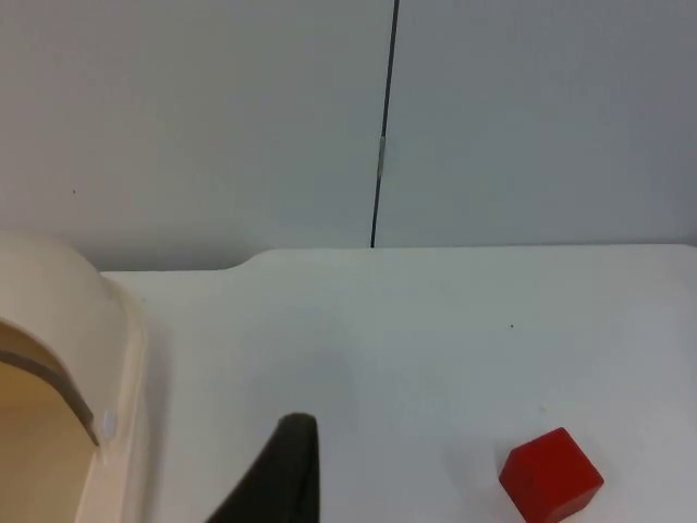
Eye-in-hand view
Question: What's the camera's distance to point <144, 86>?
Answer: 54.5 centimetres

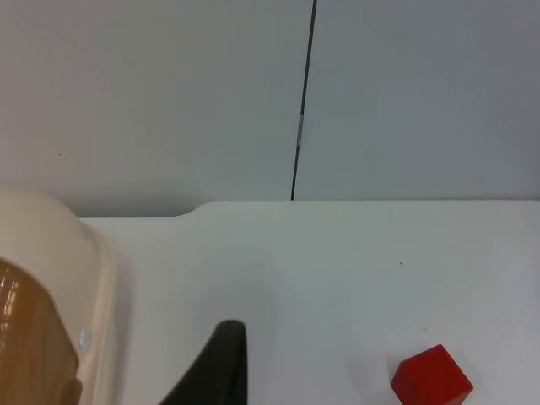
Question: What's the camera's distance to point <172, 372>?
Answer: 52.2 centimetres

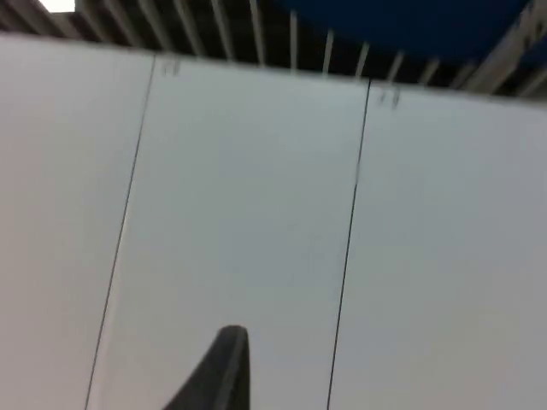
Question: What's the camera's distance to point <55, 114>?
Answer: 88.2 centimetres

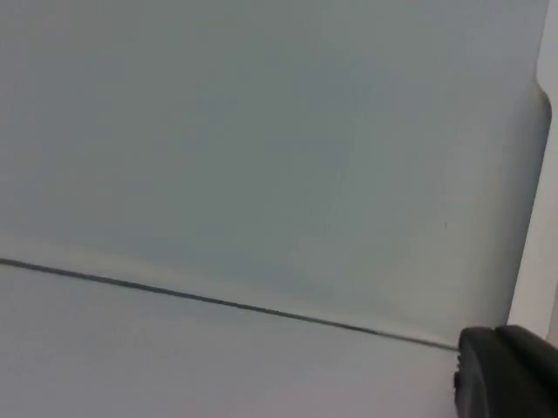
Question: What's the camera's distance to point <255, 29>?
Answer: 37.3 centimetres

